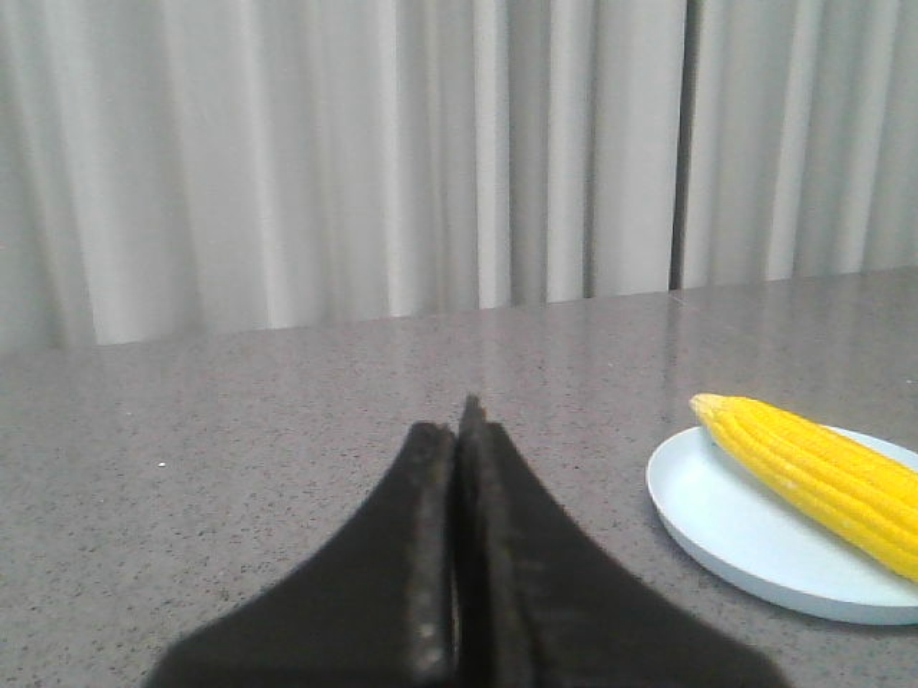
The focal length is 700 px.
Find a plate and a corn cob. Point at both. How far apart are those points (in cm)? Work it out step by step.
Plate: pixel (737, 529), depth ≈ 39.8 cm
Corn cob: pixel (842, 483), depth ≈ 37.9 cm
Offset across the image ≈ 5.7 cm
Depth offset = 39.8 − 37.9 = 1.9 cm
Distance = √(offset across the image² + depth offset²) = √(5.7² + 1.9²) = 6.0 cm
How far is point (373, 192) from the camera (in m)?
0.767
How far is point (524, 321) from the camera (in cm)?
76.7
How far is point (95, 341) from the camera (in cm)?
75.3
